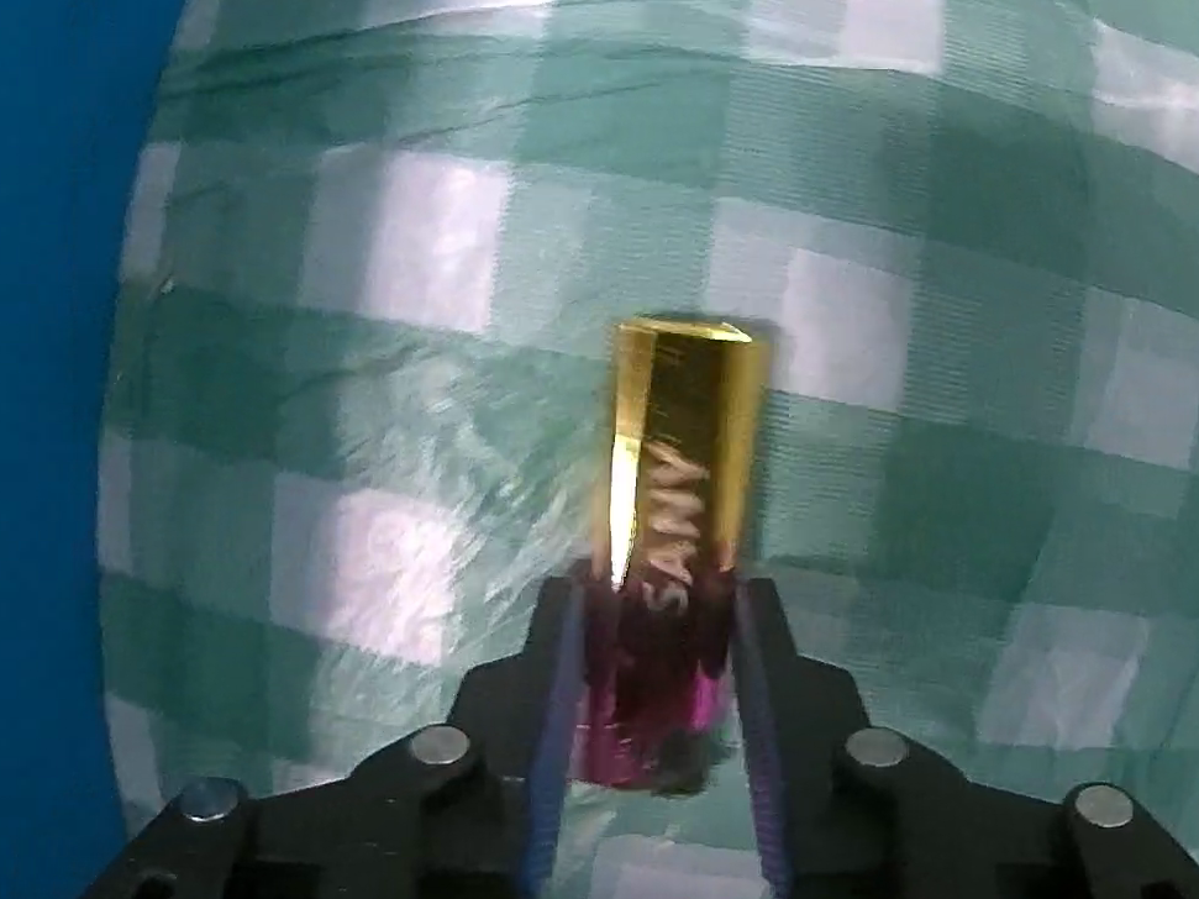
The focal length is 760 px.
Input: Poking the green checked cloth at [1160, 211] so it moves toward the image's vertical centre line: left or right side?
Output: right
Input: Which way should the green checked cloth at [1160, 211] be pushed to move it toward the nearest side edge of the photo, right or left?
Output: right
